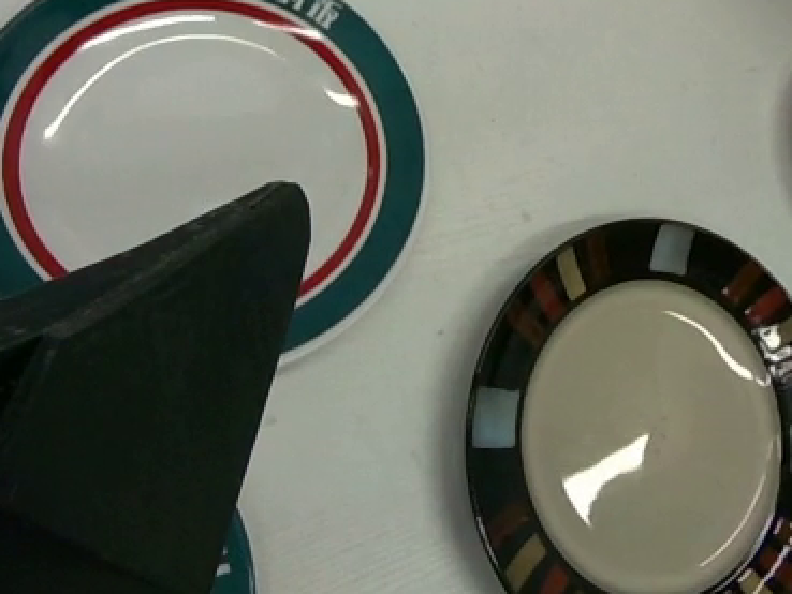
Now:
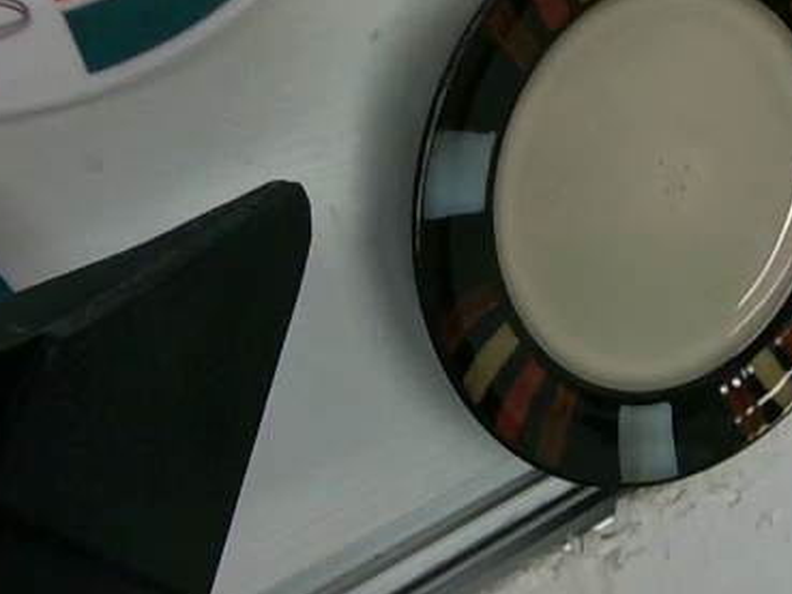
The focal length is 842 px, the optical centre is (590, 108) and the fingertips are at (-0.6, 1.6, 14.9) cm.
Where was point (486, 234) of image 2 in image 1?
[517, 466]
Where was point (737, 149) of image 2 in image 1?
[701, 403]
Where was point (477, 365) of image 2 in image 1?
[516, 562]
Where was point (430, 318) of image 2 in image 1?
[482, 519]
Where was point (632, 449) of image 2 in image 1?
out of view
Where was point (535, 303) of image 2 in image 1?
[559, 526]
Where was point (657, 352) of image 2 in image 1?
[660, 572]
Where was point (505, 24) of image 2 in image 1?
[517, 313]
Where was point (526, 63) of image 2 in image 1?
[537, 342]
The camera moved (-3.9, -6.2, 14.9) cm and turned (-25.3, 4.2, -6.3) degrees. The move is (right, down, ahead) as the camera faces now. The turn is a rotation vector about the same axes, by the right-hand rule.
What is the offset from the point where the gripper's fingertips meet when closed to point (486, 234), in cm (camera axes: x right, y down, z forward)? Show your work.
Same point in image 1: (517, 466)
Lens distortion: small
With the camera's turn undone = (517, 466) rotated by (25.3, -4.2, 6.3) degrees = (445, 64)
Disparity in y = 64 - 234 = -170 px
Pixels from centre = 64 - 108 = -44 px
Depth = (focal length * move down - pixels from centre * move ahead) / disparity = (842 * (-6.2) - (-44) * 14.9) / (-170) = (-5220.4 - (-655.6)) / (-170) = -4564.8 / (-170) = 26.9 cm
Right of the camera = (x - centre x) * depth / focal length = (486 - 590) * 26.9 / 842 = -3.3 cm
Down from the camera = (y - centre y) * depth / focal length = (234 - 108) * 26.9 / 842 = 4.0 cm
Offset = (right, down, depth) - fingertips = (-3.3, 4.0, 26.9) - (-0.6, 1.6, 14.9) = (-2.7, 2.4, 12.0) cm
Between the fingers? no
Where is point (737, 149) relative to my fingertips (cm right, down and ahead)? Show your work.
Same point in image 1: (701, 403)
Lens distortion: small
With the camera's turn undone = (701, 403) rotated by (25.3, -4.2, 6.3) degrees = (623, 26)
Disparity in y = 26 - 149 = -123 px
Pixels from centre = 26 - 108 = -82 px
Depth = (focal length * move down - pixels from centre * move ahead) / disparity = (842 * (-6.2) - (-82) * 14.9) / (-123) = (-5220.4 - (-1221.8)) / (-123) = -3998.6 / (-123) = 32.5 cm
Right of the camera = (x - centre x) * depth / focal length = (737 - 590) * 32.5 / 842 = 5.7 cm
Down from the camera = (y - centre y) * depth / focal length = (149 - 108) * 32.5 / 842 = 1.6 cm
Offset = (right, down, depth) - fingertips = (5.7, 1.6, 32.5) - (-0.6, 1.6, 14.9) = (6.3, 0.0, 17.6) cm
Between the fingers? no
